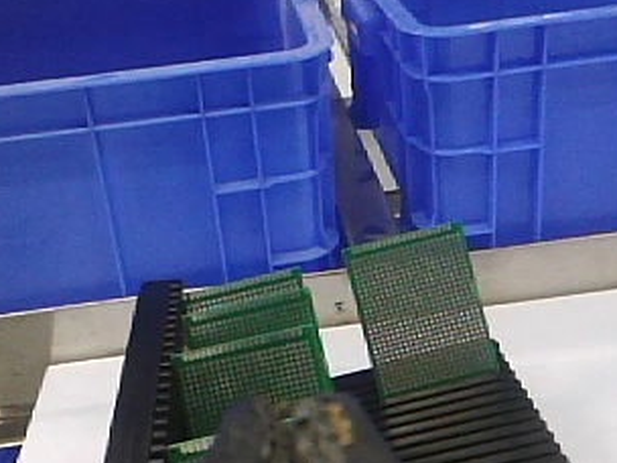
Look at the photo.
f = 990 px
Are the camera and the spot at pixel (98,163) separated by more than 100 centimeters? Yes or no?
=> No
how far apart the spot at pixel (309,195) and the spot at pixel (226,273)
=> Around 7.3 centimeters
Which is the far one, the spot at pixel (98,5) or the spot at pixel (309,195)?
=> The spot at pixel (98,5)
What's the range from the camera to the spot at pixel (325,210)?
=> Around 63.0 centimeters
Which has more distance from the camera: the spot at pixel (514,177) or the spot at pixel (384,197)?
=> The spot at pixel (384,197)
